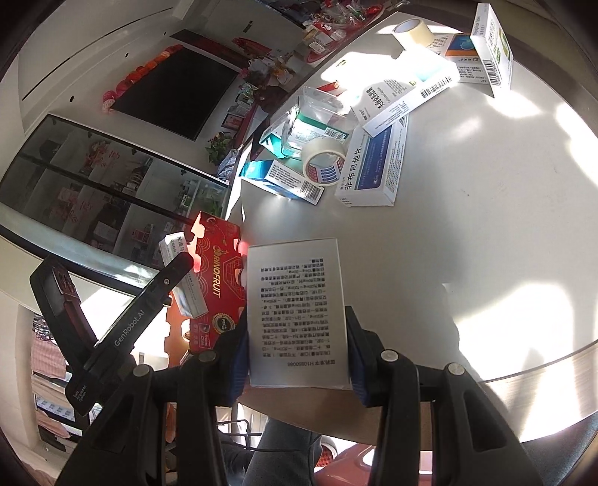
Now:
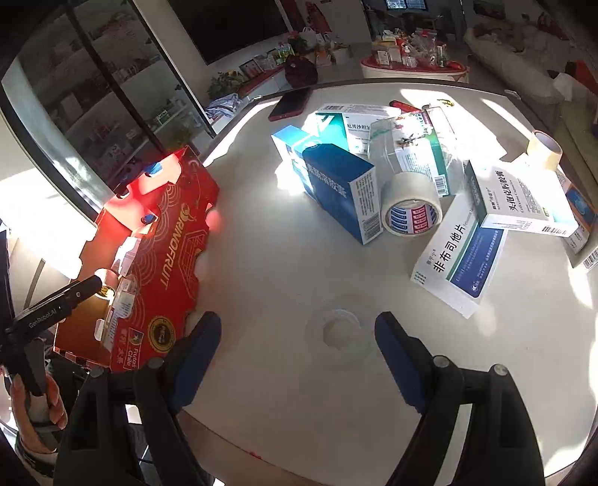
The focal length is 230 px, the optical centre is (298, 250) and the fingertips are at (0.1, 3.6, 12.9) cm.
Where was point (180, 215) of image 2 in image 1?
[214, 253]
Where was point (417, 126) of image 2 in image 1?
[293, 114]
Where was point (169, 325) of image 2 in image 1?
[227, 317]
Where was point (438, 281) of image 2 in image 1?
[354, 194]
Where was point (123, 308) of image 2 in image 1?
[192, 312]
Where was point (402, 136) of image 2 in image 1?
[289, 127]
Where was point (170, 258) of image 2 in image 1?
[217, 279]
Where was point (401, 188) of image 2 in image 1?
[304, 158]
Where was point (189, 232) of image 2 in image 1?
[225, 261]
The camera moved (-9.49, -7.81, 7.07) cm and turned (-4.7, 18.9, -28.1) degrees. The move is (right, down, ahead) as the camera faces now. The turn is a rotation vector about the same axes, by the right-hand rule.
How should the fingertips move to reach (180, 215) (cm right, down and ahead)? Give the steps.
In image 1: (214, 253)
Lens distortion: noticeable, but triangulation still works here
Corrected for the turn = (214, 253) rotated by (4.7, -18.9, 28.1) degrees = (130, 164)
Shift in y = 164 - 215 = -51 px
Pixels from centre = 164 - 250 = -86 px
Depth = (focal length × move down - pixels from centre × move ahead) / shift = (230 × (-7.81) - (-86) × 7.07) / (-51) = (-1796.3 - (-608.02)) / (-51) = -1188.28 / (-51) = 23.3 cm
Right of the camera ≈ -13.3 cm
Down from the camera ≈ -4.0 cm
Offset = (right, down, depth) - fingertips = (-13.3, -4.0, 23.3) - (0.1, 3.6, 12.9) = (-13.4, -7.6, 10.4) cm
Between the fingers? no
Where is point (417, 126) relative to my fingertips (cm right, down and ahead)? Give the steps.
In image 1: (293, 114)
Lens distortion: too large to triangulate
Estimated depth ≈ 15.1 cm
Right of the camera ≈ 9.8 cm
Down from the camera ≈ -10.3 cm
Offset = (right, down, depth) - fingertips = (9.8, -10.3, 15.1) - (0.1, 3.6, 12.9) = (9.7, -13.9, 2.2) cm
Between the fingers? no
